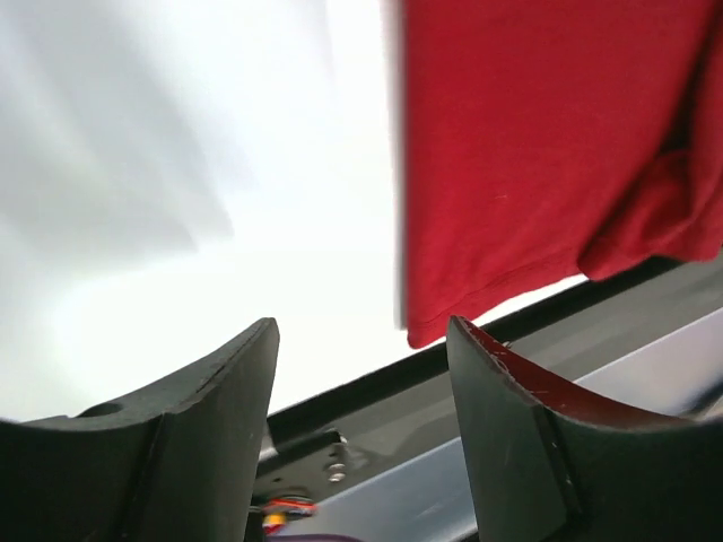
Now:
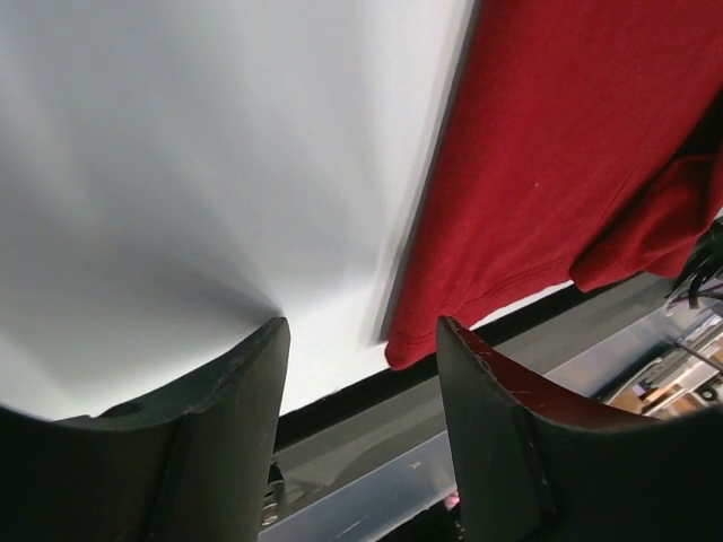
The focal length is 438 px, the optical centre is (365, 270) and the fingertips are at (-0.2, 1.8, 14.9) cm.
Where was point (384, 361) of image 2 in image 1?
[408, 344]
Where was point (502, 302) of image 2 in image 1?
[508, 293]
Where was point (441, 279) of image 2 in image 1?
[428, 277]
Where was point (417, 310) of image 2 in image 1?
[417, 298]
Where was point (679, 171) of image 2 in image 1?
[661, 167]
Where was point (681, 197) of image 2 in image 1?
[667, 190]
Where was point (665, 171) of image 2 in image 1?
[653, 167]
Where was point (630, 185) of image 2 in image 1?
[611, 185]
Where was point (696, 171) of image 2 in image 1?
[677, 165]
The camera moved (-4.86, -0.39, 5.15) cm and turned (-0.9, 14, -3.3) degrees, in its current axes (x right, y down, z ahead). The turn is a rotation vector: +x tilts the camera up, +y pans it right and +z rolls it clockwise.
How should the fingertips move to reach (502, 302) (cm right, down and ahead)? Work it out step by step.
Match in image 1: (508, 293)
Lens distortion: small
Corrected for the turn = (508, 293) rotated by (0.9, -14, 3.3) degrees = (395, 290)
Shift in x = 395 - 502 = -107 px
Pixels from centre = 395 - 365 = 30 px
Depth = (focal length · move right - pixels from centre · move ahead) / shift = (438 · (-4.86) - 30 · 5.15) / (-107) = (-2128.68 - 154.5) / (-107) = -2283.18 / (-107) = 21.3 cm
Right of the camera = (x - centre x) · depth / focal length = (502 - 365) · 21.3 / 438 = 6.7 cm
Down from the camera = (y - centre y) · depth / focal length = (302 - 270) · 21.3 / 438 = 1.6 cm
Offset = (right, down, depth) - fingertips = (6.7, 1.6, 21.3) - (-0.2, 1.8, 14.9) = (6.9, -0.2, 6.4) cm
Between the fingers? no
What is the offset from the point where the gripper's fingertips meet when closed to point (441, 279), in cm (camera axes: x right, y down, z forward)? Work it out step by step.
Match in image 1: (428, 277)
Lens distortion: small
Corrected for the turn = (428, 277) rotated by (0.9, -14, 3.3) degrees = (320, 271)
Shift in x = 320 - 441 = -121 px
Pixels from centre = 320 - 365 = -45 px
Depth = (focal length · move right - pixels from centre · move ahead) / shift = (438 · (-4.86) - (-45) · 5.15) / (-121) = (-2128.68 - (-231.75)) / (-121) = -1896.93 / (-121) = 15.7 cm
Right of the camera = (x - centre x) · depth / focal length = (441 - 365) · 15.7 / 438 = 2.7 cm
Down from the camera = (y - centre y) · depth / focal length = (279 - 270) · 15.7 / 438 = 0.3 cm
Offset = (right, down, depth) - fingertips = (2.7, 0.3, 15.7) - (-0.2, 1.8, 14.9) = (2.9, -1.5, 0.8) cm
Between the fingers? no
